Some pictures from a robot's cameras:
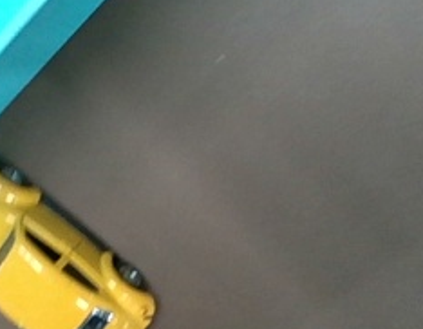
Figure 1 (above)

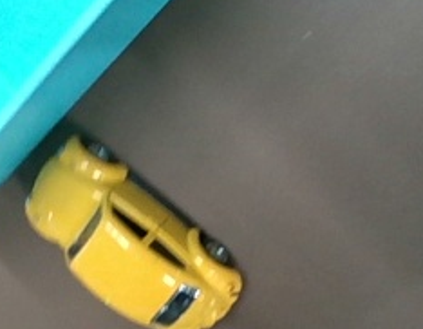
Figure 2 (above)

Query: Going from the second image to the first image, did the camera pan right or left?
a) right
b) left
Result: a
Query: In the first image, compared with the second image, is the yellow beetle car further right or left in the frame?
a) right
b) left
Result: b
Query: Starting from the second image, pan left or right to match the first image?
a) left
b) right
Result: b
